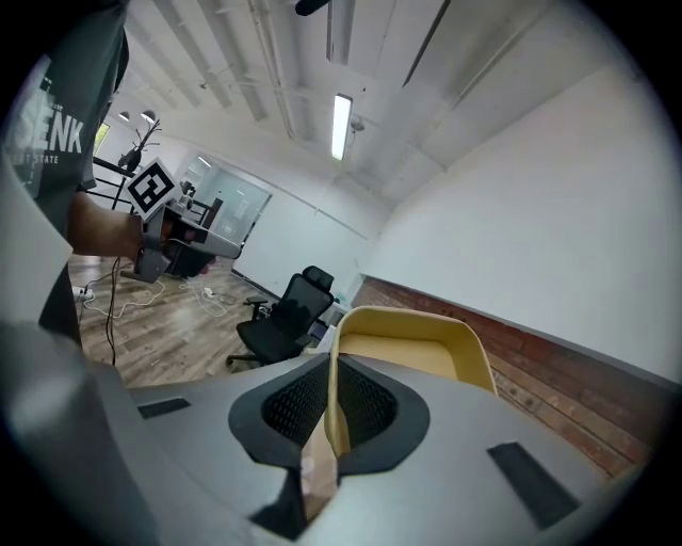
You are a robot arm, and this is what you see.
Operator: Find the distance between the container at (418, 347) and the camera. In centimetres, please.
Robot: Approximately 14.4 cm
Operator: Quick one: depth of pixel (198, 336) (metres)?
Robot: Approximately 1.242 m
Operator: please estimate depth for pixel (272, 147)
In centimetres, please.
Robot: Approximately 297.6 cm
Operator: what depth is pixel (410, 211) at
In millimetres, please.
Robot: Approximately 2258 mm
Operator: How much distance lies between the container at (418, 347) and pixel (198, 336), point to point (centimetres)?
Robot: Approximately 191.5 cm
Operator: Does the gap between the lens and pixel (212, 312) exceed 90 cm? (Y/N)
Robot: Y
